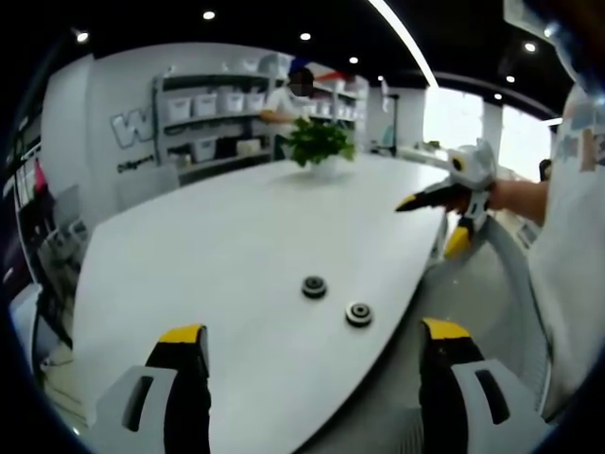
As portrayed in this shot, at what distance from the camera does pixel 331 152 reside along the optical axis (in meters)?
0.88

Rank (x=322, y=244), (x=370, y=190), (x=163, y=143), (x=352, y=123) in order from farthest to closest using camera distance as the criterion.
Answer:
(x=352, y=123), (x=163, y=143), (x=370, y=190), (x=322, y=244)

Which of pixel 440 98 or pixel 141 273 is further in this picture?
pixel 440 98

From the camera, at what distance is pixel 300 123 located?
88.2cm

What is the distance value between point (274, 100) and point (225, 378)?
1.90m

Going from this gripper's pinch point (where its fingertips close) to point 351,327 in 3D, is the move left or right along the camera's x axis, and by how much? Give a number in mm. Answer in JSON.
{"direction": "right", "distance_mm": 60}

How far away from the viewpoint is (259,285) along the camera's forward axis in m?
0.36

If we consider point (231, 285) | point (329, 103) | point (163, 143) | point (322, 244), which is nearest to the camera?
point (231, 285)

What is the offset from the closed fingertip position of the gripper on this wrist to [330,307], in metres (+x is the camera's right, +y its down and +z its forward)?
(0.031, 0.066, 0.201)

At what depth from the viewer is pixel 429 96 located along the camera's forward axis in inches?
136.37

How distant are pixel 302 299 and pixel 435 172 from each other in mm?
1613

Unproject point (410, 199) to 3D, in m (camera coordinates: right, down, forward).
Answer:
(0.178, -0.059, 0.319)

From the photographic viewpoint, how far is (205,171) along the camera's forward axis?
239.3 cm

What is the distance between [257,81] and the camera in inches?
82.37

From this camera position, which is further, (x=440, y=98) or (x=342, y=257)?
(x=440, y=98)

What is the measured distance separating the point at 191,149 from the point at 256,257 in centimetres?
231.2

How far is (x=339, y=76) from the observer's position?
3236mm

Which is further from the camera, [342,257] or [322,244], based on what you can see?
[322,244]

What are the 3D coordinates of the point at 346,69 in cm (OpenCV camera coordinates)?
(85.2, -376.0, 344.8)

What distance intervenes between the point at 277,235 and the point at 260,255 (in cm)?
9.1

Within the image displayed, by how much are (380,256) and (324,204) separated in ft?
1.07

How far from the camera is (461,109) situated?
3049mm

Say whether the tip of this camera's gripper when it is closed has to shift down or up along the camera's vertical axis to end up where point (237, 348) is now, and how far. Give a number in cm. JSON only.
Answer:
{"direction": "down", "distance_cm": 10.9}

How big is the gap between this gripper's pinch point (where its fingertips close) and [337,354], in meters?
0.17

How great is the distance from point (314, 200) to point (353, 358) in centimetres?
57.7

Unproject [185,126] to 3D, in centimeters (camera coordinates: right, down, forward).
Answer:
(-155.8, -134.2, 192.0)

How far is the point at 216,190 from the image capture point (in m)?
0.89
